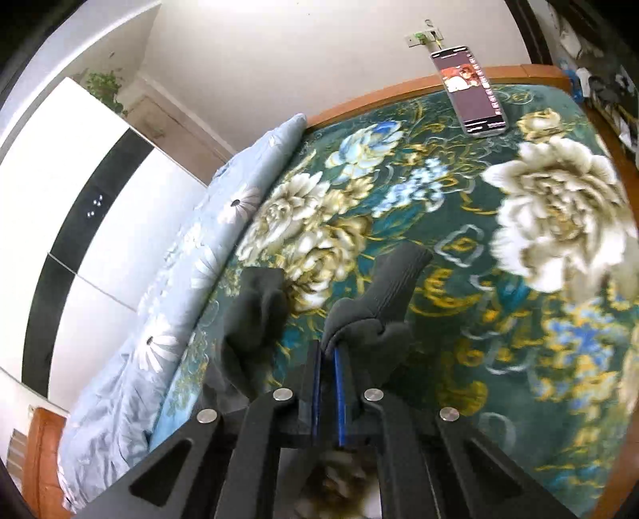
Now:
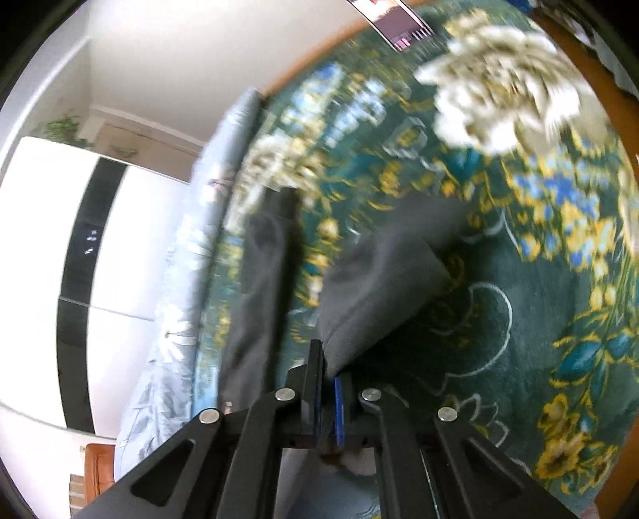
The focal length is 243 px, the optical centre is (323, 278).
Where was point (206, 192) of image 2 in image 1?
[225, 210]
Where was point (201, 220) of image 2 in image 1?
[212, 237]
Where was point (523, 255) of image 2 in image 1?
[536, 394]
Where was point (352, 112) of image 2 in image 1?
[406, 186]
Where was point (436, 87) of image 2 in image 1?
[501, 195]
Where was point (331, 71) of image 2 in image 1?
[389, 128]
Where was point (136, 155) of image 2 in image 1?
[164, 138]
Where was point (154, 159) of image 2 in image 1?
[180, 148]
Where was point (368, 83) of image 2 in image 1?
[428, 159]
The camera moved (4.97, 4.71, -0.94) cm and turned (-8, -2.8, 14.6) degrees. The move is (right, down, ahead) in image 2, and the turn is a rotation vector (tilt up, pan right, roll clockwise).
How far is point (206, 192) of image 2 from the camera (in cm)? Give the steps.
In image 1: (225, 210)
Lens distortion: too large to triangulate
Depth: about 60.7 cm
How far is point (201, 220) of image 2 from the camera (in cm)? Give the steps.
In image 1: (212, 237)
Lens distortion: too large to triangulate
Depth: about 59.0 cm
